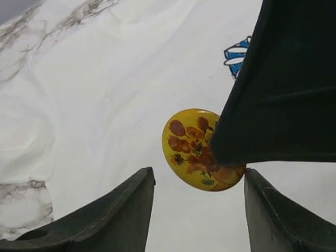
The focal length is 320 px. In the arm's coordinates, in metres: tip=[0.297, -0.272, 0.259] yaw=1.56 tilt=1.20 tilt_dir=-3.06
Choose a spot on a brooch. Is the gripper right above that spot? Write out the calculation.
Brooch: pixel (191, 148)
Going straight down, the gripper lands at: (200, 179)
Offset right in the image ≈ -0.003 m
Offset up in the image ≈ 0.014 m
Image right, in the arm's axes = (cos(yaw), sin(yaw)) = (cos(1.56), sin(1.56)) = (0.011, 1.000)
Image up, in the arm's axes = (-sin(yaw), cos(yaw)) = (-1.000, 0.011)
Move = offset right · image right + offset up · image up = -0.003 · (0.011, 1.000) + 0.014 · (-1.000, 0.011) = (-0.014, -0.003) m
New position = tip + move = (0.297, -0.272) + (-0.014, -0.003) = (0.283, -0.275) m
Distance to move = √((-0.014)² + (-0.003)²) = 0.014 m
Lined up (within 0.02 m)? 0.014 < 0.02, so yes
